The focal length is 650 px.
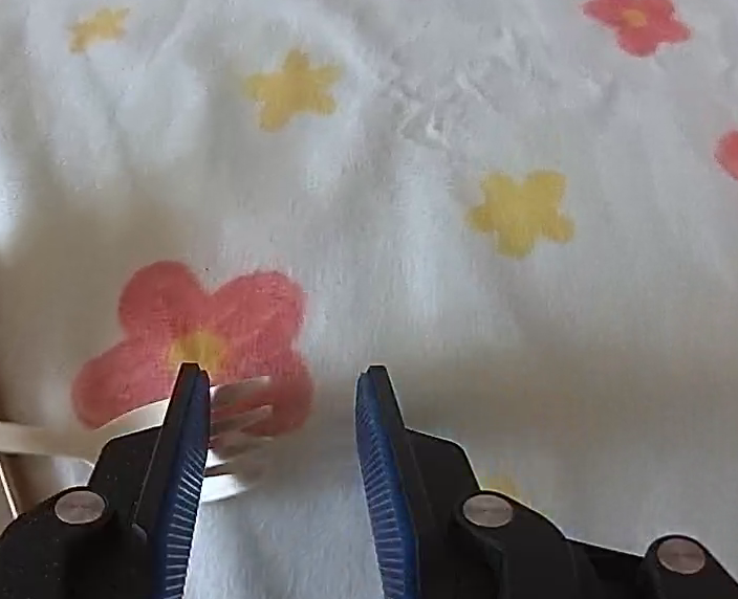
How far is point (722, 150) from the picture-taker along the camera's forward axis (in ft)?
0.514

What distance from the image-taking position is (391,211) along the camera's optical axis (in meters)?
0.155

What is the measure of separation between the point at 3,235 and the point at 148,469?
0.357 ft

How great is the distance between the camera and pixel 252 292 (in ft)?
0.484

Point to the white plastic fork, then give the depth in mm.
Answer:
(36,439), 133 mm

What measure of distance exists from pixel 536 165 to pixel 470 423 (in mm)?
68

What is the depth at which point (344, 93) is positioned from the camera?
0.569 feet

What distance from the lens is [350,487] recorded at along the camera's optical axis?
0.126 m

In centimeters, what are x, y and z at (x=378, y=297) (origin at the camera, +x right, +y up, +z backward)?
(0.2, 0.0, -14.5)

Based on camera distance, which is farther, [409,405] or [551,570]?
[409,405]

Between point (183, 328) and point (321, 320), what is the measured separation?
0.105ft

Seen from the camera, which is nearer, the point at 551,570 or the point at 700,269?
the point at 551,570

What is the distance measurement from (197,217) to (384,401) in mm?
76

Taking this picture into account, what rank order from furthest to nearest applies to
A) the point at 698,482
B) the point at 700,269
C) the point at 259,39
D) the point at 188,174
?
the point at 259,39 > the point at 188,174 > the point at 700,269 > the point at 698,482

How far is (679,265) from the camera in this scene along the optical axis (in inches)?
5.62

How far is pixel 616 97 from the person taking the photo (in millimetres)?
167

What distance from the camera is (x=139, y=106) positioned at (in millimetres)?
178

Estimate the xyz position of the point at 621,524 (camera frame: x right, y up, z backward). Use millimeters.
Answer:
(52, -46, -119)
